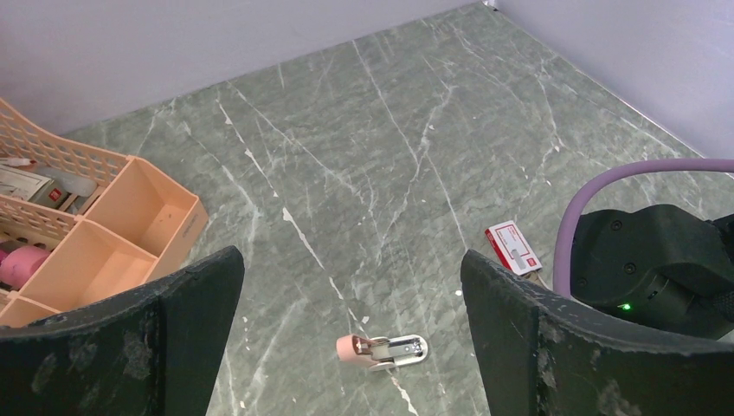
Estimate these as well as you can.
the pink stapler - width (m): 0.03
